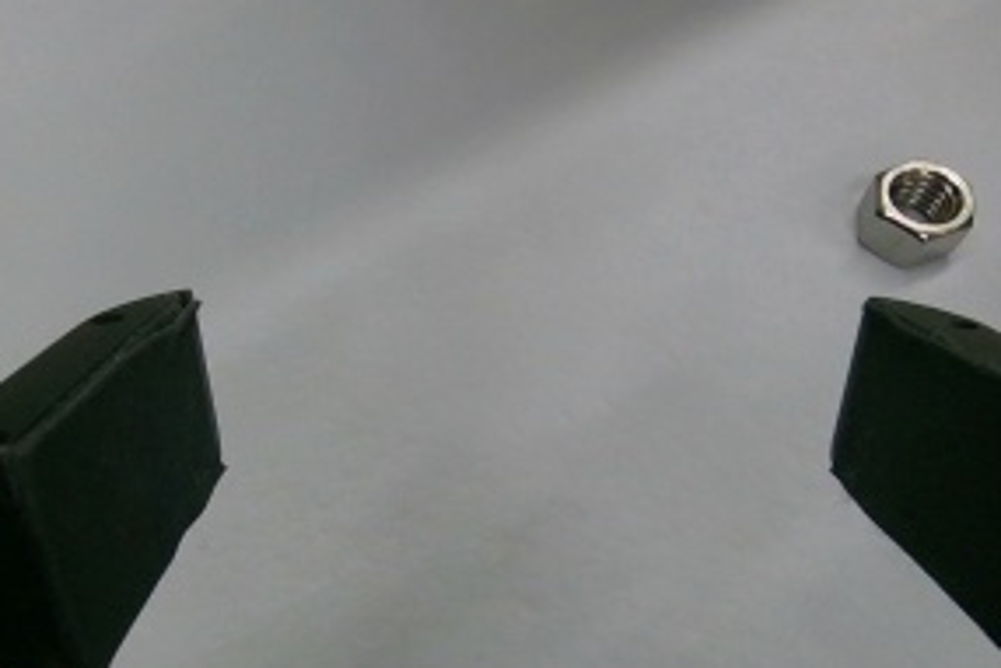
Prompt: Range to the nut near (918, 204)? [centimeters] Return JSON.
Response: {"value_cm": 17.6}

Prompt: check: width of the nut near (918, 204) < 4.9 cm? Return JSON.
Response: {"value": true}

